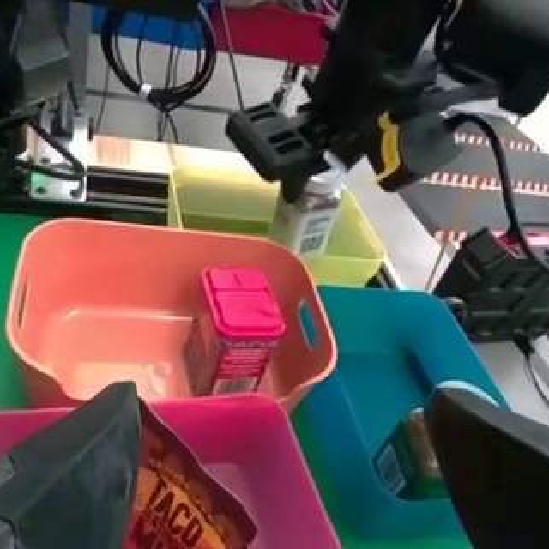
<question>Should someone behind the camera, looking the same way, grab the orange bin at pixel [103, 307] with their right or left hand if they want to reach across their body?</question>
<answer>right</answer>
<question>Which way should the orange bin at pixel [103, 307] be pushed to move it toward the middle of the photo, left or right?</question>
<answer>right</answer>
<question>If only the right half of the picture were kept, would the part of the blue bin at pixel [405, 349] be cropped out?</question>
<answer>no</answer>
